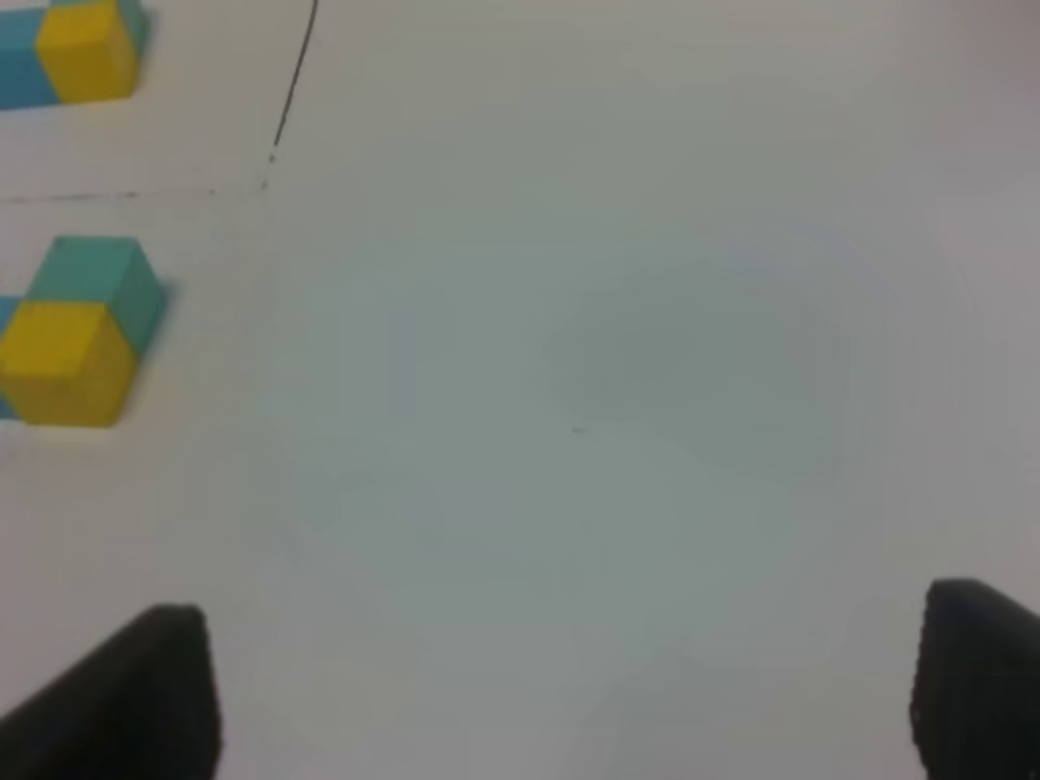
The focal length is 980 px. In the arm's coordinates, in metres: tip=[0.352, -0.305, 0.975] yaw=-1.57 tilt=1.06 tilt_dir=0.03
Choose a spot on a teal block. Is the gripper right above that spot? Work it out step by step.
Teal block: pixel (99, 275)
Going straight down, the gripper lands: below the picture
Error right in the picture ≈ -0.167 m
Error up in the picture ≈ 0.217 m
Picture right, in the arm's axes = (cos(yaw), sin(yaw)) = (cos(-1.57), sin(-1.57)) = (0.001, -1.000)
Picture up, in the arm's axes = (-sin(yaw), cos(yaw)) = (1.000, 0.001)
Move = error right · picture right + error up · picture up = -0.167 · (0.001, -1.000) + 0.217 · (1.000, 0.001) = (0.217, 0.167) m
New position = tip + move = (0.352, -0.305) + (0.217, 0.167) = (0.569, -0.138) m
Length of the move = √(0.217² + 0.167²) = 0.274 m
Lined up (within 0.02 m)? 0.274 ≥ 0.02, so no
